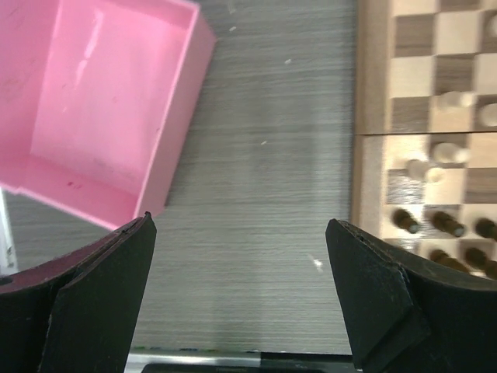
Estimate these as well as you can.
For a narrow frame that holds only half the photo, left or right, which half should go in so the dark pawn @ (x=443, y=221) is excluded? Left.
Turning the photo 90 degrees so its left edge becomes the bottom, would the dark pawn be above or below the gripper? Above.
